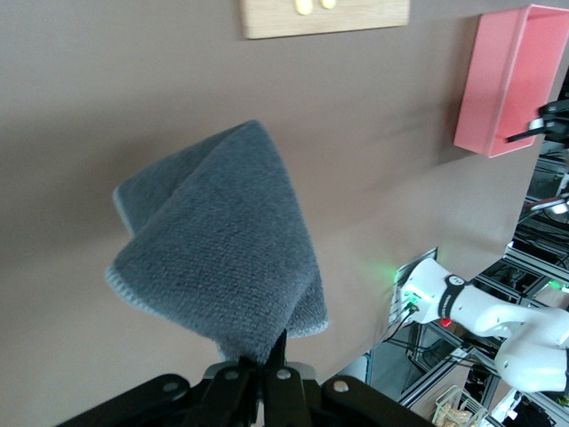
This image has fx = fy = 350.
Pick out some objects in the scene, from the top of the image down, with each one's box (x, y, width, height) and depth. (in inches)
1. pink plastic box: [454, 4, 115, 153]; 31.0 in
2. white wire basket: [433, 385, 54, 42]; 68.2 in

